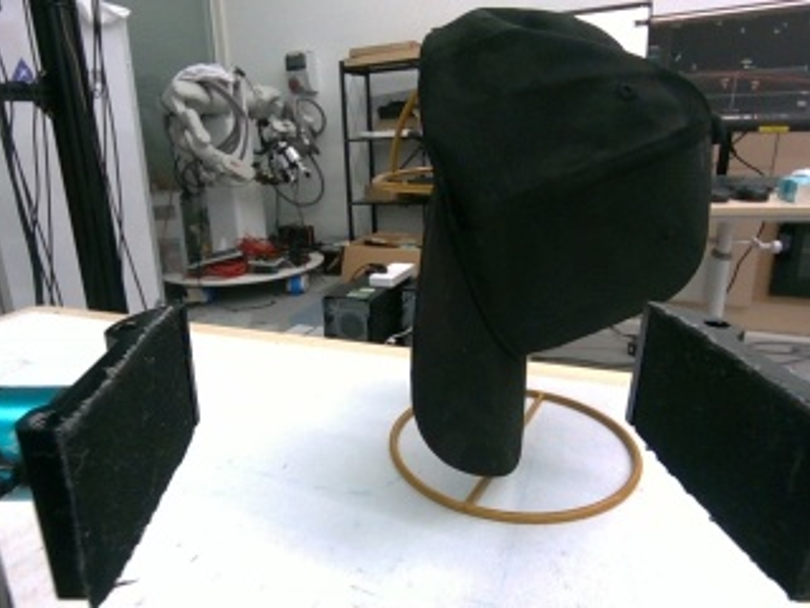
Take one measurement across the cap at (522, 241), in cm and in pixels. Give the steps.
Physical size ≈ 13.3 cm
Opposite edges: (424, 239), (705, 247)
Size in the image = √((705 − 424)² + (247 − 239)²) = 281 px
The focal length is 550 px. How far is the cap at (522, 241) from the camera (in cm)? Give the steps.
Depth = focal length × physical size / size in the image = 550 × 13.3 / 281 = 26.0 cm
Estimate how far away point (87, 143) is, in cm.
134.7
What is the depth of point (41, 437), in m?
0.06
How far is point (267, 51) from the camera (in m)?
3.43
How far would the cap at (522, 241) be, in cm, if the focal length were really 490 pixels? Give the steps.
Depth = focal length × physical size / size in the image = 490 × 13.3 / 281 = 23.2 cm
